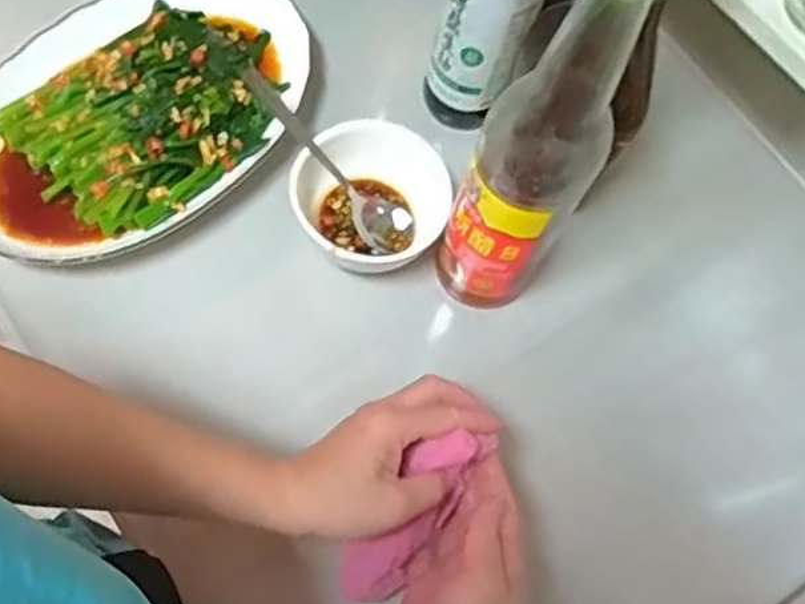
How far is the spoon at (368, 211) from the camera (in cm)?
55.7
